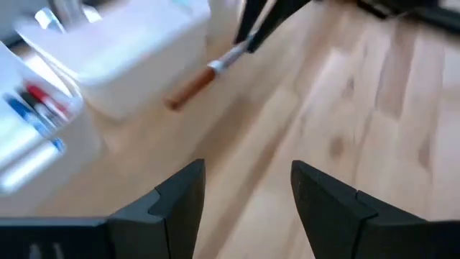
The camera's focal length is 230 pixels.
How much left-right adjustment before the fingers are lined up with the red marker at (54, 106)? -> Compared with the fingertips, the red marker at (54, 106) sits off to the side by 0.232 metres left.
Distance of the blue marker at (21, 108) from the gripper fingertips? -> Right now, the blue marker at (21, 108) is 0.324 metres from the gripper tips.
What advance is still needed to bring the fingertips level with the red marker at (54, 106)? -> The along-axis distance from the fingertips to the red marker at (54, 106) works out to 0.183 metres.
